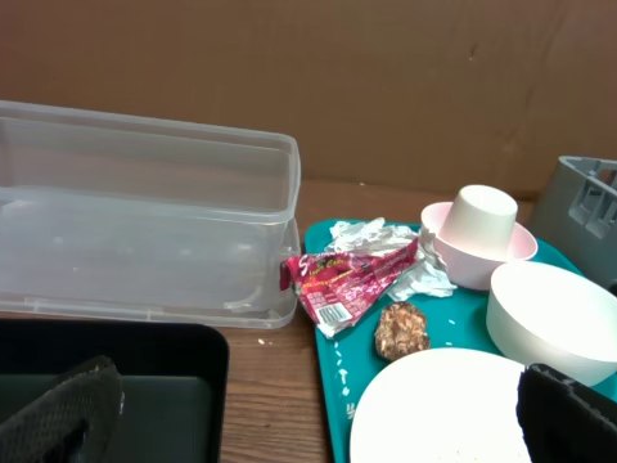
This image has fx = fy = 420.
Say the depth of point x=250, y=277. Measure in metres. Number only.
0.331
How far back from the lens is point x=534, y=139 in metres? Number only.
0.599
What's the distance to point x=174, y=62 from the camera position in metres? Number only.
0.553
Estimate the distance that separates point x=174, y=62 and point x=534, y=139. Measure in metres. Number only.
0.516
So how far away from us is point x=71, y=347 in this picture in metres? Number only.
0.272
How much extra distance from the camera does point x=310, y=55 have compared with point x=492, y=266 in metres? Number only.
0.162
